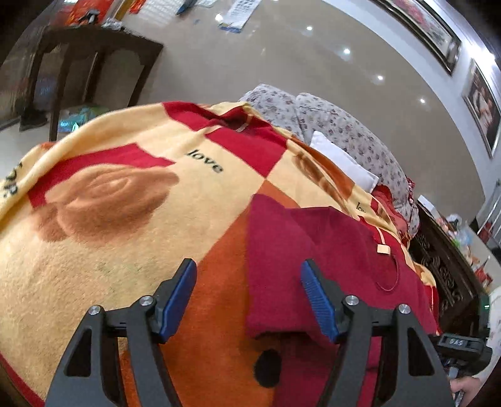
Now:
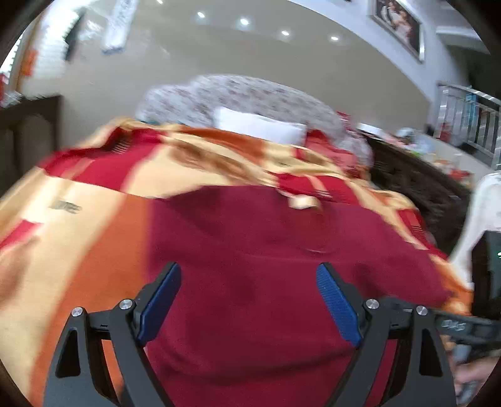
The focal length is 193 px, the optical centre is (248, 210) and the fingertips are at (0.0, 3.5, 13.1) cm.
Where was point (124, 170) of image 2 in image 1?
[263, 157]
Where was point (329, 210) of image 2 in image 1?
[397, 262]
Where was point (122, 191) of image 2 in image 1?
[265, 177]
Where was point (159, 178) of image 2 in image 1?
[295, 182]
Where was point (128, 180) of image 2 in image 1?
[269, 169]
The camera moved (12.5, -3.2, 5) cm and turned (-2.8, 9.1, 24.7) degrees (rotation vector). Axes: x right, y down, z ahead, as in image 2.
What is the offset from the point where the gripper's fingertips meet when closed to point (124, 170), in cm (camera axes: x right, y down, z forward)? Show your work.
Same point in image 1: (263, 157)
Lens distortion: too large to triangulate
Estimated depth ≈ 24.6 cm
Right of the camera ≈ -19.0 cm
Down from the camera ≈ -6.0 cm
Offset = (right, down, depth) − fingertips = (-19.0, -6.0, 24.6) − (0.0, 3.5, 13.1) = (-19.0, -9.5, 11.5) cm
Between the fingers? no
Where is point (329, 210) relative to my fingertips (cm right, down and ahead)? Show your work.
Same point in image 1: (397, 262)
Lens distortion: too large to triangulate
Estimated depth ≈ 28.5 cm
Right of the camera ≈ 12.7 cm
Down from the camera ≈ 0.0 cm
Offset = (right, down, depth) − fingertips = (12.7, 0.0, 28.5) − (0.0, 3.5, 13.1) = (12.7, -3.5, 15.4) cm
Between the fingers? no
